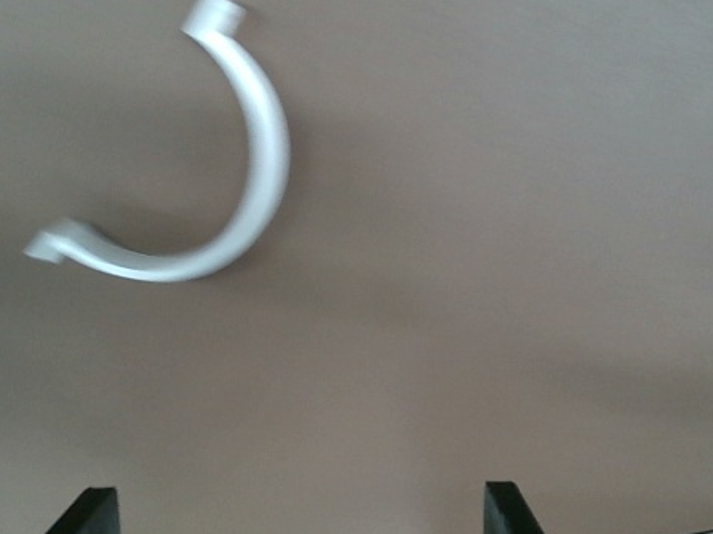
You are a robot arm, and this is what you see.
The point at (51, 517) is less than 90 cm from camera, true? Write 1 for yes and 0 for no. 1
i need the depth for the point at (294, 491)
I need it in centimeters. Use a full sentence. The point at (294, 491) lies at roughly 44.6 cm from the camera.
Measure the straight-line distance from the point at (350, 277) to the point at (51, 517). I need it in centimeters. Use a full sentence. The distance of the point at (350, 277) from the point at (51, 517) is about 30.8 cm.
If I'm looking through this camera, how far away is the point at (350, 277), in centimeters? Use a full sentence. The estimated depth of the point at (350, 277) from the camera is 39.0 cm.
